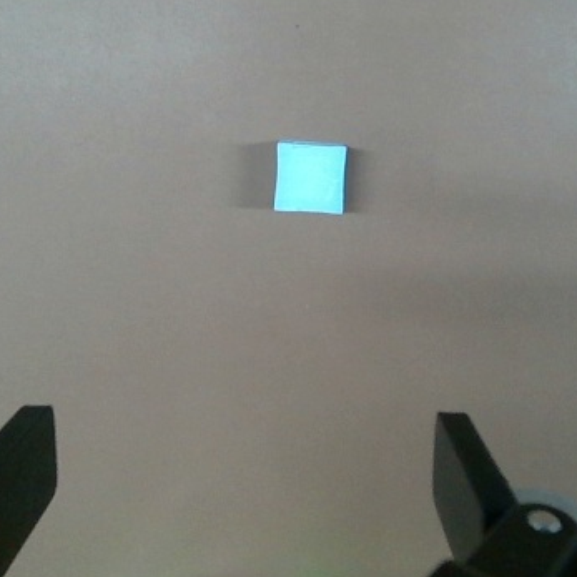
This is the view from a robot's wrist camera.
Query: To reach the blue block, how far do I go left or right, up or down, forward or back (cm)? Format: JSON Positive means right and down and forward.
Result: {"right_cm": 2.9, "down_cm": -6.2, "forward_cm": 40.0}
